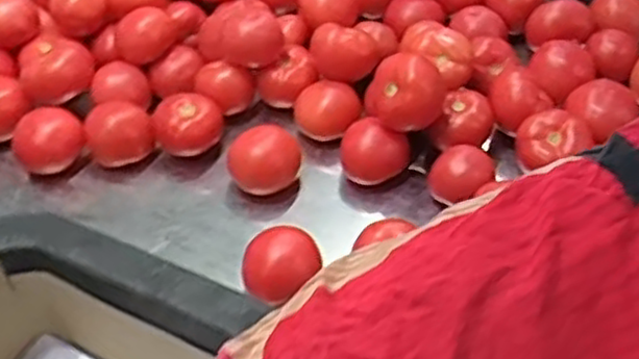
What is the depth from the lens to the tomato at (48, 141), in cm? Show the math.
Edge pixels: (10, 142), (84, 142)
Actual size parallel to the image plane ≈ 7.6 cm
Size in the image = 84 − 10 = 74 px
Focal length ≈ 750 px
Distance from the camera = focal length × actual size / size in the image = 750 × 7.6 / 74 = 77.0 cm
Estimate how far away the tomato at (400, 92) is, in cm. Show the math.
Edge pixels: (365, 93), (446, 93)
Actual size parallel to the image plane ≈ 7.9 cm
Size in the image = 446 − 365 = 81 px
Distance from the camera = focal length × actual size / size in the image = 750 × 7.9 / 81 = 73.1 cm
